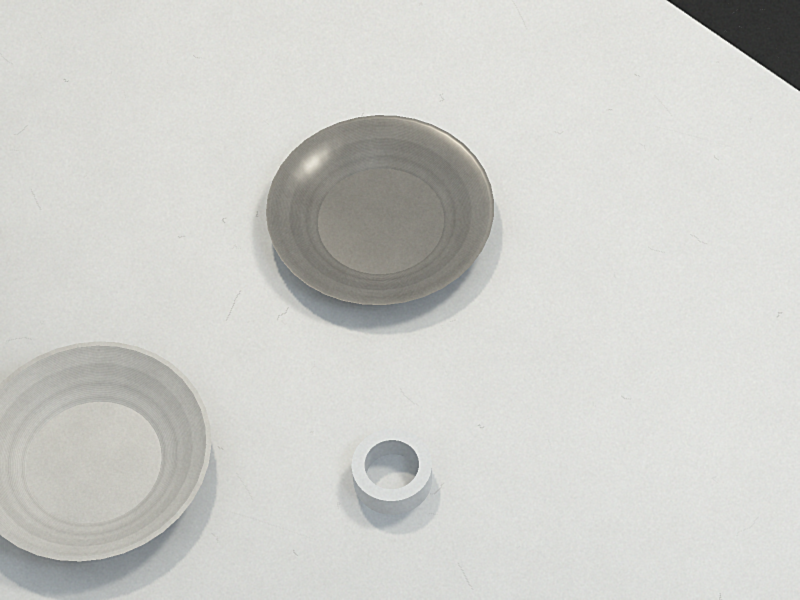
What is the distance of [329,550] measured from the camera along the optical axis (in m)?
1.113

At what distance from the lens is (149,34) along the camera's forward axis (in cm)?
131.5

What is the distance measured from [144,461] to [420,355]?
18.0 cm

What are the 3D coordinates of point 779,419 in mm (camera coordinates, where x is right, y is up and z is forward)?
(228, -72, 1149)

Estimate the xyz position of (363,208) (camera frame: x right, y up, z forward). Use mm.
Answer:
(-23, 59, 1231)

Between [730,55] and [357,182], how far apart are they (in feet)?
0.886

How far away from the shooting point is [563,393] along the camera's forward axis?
1.162 m

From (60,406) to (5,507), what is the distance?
76 millimetres

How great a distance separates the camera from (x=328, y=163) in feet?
4.074

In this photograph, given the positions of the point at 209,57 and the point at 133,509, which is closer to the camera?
the point at 133,509

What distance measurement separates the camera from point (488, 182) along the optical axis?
1220 mm

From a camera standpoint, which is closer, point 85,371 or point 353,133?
point 85,371

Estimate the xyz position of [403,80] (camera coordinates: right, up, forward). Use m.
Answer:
(0.002, 0.148, 1.288)

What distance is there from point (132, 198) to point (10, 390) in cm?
16.4

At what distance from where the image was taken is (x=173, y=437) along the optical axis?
1144mm

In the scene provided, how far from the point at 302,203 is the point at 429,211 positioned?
3.21 inches

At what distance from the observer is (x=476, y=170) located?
122.6cm

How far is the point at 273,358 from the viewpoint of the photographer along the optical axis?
118.0 centimetres

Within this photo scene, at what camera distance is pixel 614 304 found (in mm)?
1193

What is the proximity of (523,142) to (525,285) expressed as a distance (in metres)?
0.110
